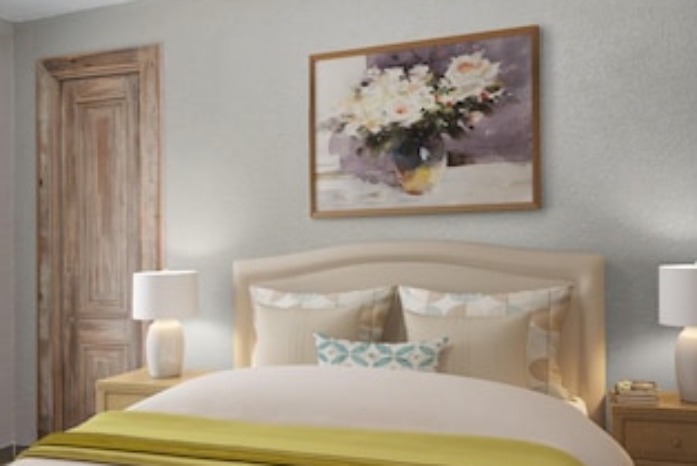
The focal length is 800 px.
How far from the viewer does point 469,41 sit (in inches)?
153

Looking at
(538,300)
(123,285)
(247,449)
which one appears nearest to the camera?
(247,449)

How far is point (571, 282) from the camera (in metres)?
3.65

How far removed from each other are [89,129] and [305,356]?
6.70ft

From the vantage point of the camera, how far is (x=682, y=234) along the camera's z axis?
3.60m

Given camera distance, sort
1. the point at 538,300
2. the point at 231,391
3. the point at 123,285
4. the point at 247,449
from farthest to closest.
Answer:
the point at 123,285, the point at 538,300, the point at 231,391, the point at 247,449

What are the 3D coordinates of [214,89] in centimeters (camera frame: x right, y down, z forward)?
(-74, -79, 436)

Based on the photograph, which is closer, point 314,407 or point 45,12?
point 314,407

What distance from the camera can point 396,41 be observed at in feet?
13.2

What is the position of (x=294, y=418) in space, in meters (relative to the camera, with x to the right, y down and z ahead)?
(-0.18, 0.61, 2.66)

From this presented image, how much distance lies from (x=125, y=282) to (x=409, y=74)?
200cm

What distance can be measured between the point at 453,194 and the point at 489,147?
271 millimetres

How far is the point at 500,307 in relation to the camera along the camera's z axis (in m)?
3.47

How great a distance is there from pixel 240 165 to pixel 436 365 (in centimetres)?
165

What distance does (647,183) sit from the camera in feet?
12.0

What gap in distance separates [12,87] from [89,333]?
1597mm

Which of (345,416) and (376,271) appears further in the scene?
(376,271)

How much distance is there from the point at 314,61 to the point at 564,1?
1.23 metres

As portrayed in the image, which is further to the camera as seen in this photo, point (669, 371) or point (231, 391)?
point (669, 371)

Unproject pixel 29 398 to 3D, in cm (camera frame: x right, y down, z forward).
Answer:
(-194, 101, 475)

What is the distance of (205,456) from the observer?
7.62 ft

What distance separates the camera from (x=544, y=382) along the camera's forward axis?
3.41 m

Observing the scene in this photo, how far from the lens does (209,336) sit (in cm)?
432
